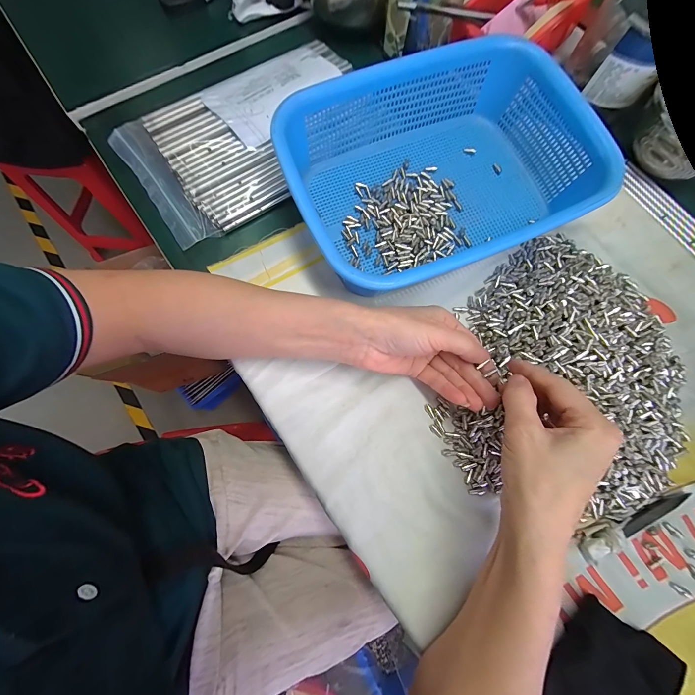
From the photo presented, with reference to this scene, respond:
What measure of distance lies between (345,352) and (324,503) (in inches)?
5.04

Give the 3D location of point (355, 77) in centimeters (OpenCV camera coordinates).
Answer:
(0.7, -24.8, 27.4)

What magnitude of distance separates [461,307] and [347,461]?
18.5cm

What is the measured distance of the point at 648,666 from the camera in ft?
0.684

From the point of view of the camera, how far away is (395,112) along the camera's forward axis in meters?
0.318

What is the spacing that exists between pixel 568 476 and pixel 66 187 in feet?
4.751

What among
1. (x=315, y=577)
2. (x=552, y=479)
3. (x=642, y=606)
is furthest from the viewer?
(x=315, y=577)

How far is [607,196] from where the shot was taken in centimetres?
25.5

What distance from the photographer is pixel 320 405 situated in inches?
10.67

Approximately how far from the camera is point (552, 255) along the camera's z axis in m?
0.309

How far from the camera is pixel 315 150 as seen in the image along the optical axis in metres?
0.313

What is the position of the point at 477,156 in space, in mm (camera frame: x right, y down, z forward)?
(149, -218, 341)

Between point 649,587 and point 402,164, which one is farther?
point 402,164

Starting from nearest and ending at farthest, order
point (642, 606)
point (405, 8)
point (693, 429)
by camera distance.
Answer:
1. point (642, 606)
2. point (693, 429)
3. point (405, 8)

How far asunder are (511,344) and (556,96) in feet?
0.817

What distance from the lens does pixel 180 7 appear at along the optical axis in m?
0.420

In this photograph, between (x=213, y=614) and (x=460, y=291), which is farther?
(x=213, y=614)

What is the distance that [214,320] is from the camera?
0.780 feet

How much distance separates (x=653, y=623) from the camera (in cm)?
22.6

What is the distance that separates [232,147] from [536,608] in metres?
0.459

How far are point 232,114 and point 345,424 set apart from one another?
0.362 m

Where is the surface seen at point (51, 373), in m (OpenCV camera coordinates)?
(-0.203, 0.018, 0.204)
